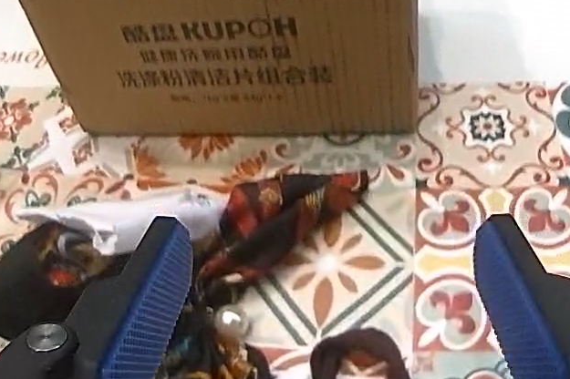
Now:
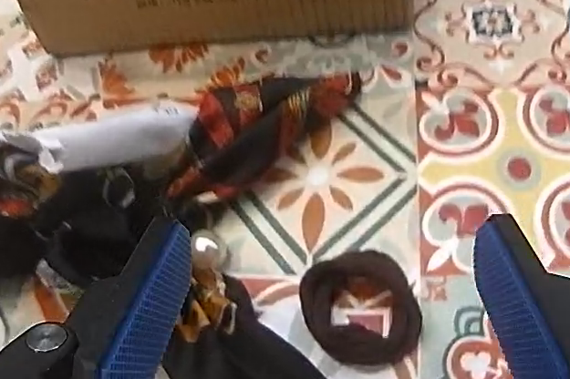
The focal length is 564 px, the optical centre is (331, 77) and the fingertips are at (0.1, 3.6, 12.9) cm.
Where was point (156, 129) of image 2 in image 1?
[190, 218]
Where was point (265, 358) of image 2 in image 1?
out of view
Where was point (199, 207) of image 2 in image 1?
[225, 285]
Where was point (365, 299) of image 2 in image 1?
[364, 368]
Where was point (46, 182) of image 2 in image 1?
[96, 261]
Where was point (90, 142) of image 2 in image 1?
[134, 225]
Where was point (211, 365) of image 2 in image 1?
out of view
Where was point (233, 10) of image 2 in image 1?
[257, 109]
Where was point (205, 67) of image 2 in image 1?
[230, 157]
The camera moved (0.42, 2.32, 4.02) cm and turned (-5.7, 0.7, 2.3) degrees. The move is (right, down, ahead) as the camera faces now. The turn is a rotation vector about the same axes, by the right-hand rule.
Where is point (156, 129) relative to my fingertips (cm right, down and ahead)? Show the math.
Same point in image 1: (190, 218)
Lens distortion: too large to triangulate
Estimated depth: about 22.5 cm
Right of the camera: about -7.3 cm
Down from the camera: about 2.2 cm
From the fingertips = (right, down, depth) - fingertips = (-7.3, 2.2, 22.5) - (0.1, 3.6, 12.9) = (-7.4, -1.4, 9.6) cm
Would closing now pinch that exact spot? no
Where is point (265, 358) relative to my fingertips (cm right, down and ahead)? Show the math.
Same point in image 1: out of view, so can't triangulate
Estimated depth: about 16.8 cm
Right of the camera: about -2.2 cm
Down from the camera: about 9.2 cm
From the fingertips = (right, down, depth) - fingertips = (-2.2, 9.2, 16.8) - (0.1, 3.6, 12.9) = (-2.3, 5.6, 3.9) cm
Would closing now pinch that exact spot? no
